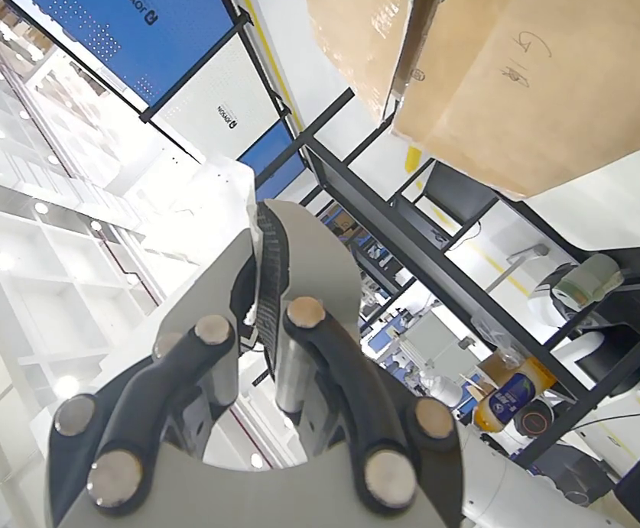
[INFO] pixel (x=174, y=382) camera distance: 7.2 centimetres
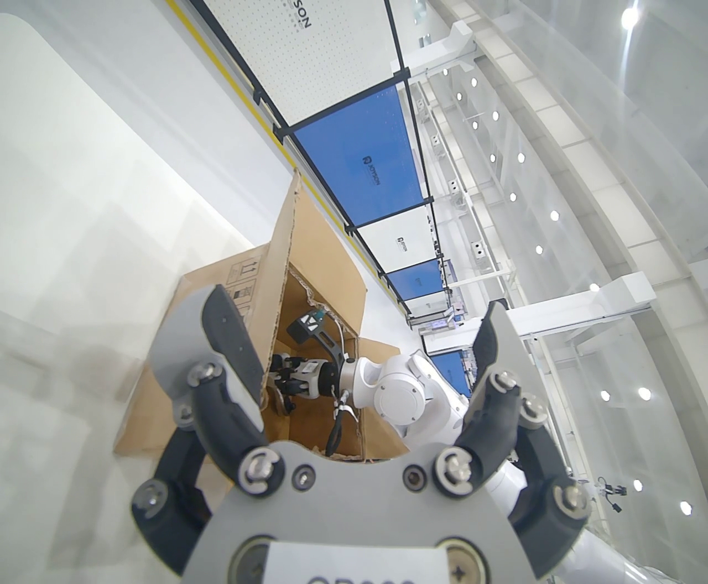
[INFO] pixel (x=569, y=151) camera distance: 475.1 centimetres
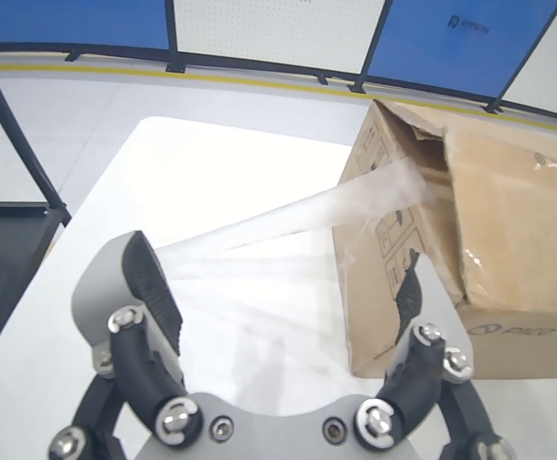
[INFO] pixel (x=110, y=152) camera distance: 134.8 centimetres
